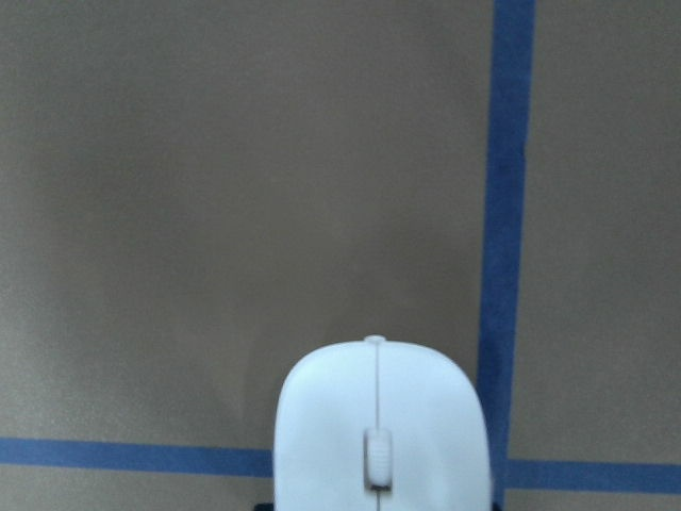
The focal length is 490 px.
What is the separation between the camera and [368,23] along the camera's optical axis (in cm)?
13.0

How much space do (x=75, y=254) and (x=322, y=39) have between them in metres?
0.099

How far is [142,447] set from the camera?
16.5cm

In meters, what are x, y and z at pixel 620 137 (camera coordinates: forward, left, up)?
(0.130, -0.074, 0.032)

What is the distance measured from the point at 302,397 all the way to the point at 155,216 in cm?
7.0

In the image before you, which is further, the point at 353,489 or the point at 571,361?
the point at 571,361

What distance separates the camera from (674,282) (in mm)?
138

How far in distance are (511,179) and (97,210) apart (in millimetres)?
122

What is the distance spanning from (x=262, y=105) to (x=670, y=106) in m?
0.108

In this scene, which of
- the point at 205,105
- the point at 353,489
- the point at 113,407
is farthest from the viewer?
the point at 113,407

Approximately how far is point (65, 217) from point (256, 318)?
0.066 meters

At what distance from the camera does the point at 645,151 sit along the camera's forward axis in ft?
0.428

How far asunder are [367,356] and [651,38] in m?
0.108

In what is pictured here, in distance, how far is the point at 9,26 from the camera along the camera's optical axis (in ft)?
0.459

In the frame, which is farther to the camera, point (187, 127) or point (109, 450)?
point (109, 450)

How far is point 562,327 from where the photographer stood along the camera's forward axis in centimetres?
14.4

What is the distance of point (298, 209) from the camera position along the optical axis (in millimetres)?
143

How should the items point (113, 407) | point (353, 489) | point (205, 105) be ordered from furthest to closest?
point (113, 407)
point (205, 105)
point (353, 489)

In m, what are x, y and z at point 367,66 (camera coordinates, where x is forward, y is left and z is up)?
(0.133, -0.007, 0.051)

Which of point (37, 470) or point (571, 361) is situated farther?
point (37, 470)

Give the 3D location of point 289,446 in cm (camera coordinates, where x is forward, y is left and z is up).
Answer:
(12.5, 1.3, -4.8)

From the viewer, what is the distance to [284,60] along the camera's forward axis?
0.441 feet

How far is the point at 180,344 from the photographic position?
0.157m
